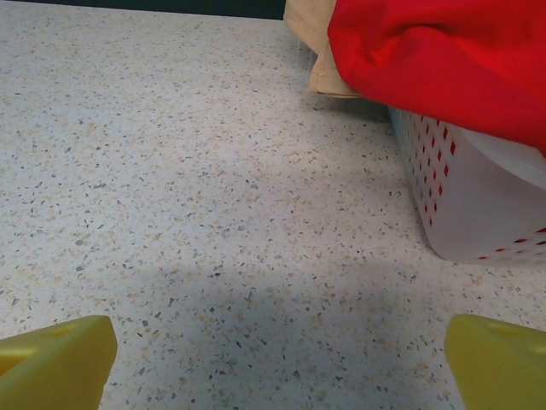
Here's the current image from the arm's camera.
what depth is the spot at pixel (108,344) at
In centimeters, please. Approx. 9.2 cm
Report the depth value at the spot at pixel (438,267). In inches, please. Approx. 7.7 in
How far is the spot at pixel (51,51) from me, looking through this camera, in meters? Approx. 0.321 m
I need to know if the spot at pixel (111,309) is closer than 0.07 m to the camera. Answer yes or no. No
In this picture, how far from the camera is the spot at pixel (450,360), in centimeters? Approx. 9.2 cm
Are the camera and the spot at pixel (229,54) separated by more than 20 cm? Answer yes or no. Yes
